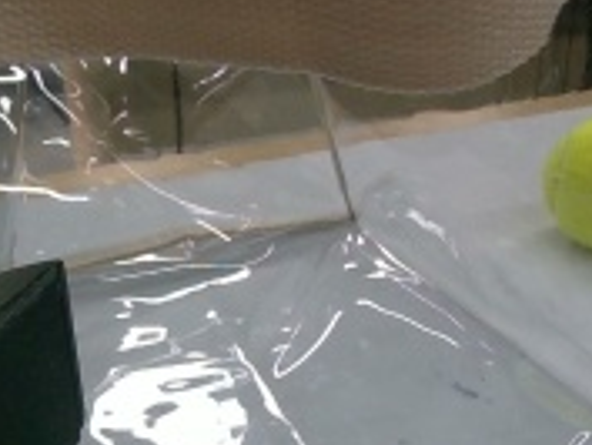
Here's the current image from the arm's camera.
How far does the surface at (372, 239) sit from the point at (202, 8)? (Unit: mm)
Roughly 264 millimeters
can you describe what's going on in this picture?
shiny, see-through plastic covers much of the view, with bright glare on its creases, over a pale grey surface. a textured tan thing hangs across the top, a yellow-green ball is partly visible on the right, and a dark boxy shape sits at the lower left.
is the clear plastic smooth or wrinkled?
wrinkled and creased
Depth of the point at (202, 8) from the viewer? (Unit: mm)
Roughly 113 millimeters
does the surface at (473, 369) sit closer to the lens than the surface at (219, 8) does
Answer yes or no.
No
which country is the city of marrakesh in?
marrakesh is in morocco.
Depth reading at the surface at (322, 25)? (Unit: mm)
Roughly 113 millimeters
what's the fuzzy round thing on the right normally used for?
it's normally hit back and forth with rackets in a game of tennis.
